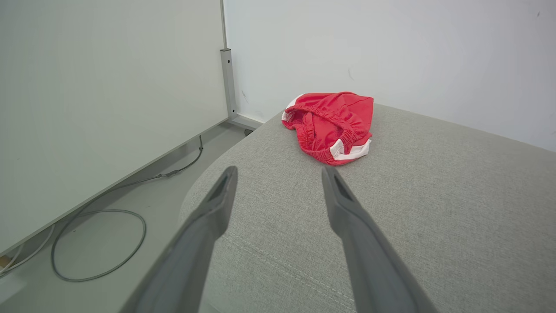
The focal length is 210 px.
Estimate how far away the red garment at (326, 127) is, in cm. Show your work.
True size ~ 15.0 cm
Endpoints: (285, 126), (369, 130)
Apparent size = sqrt((369 - 285)**2 + (130 - 126)**2) = 84 px
Depth = focal length * true size / apparent size = 210 * 15.0 / 84 = 37.5 cm
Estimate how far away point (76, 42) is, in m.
0.45
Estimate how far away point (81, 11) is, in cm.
43.7
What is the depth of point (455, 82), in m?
0.54
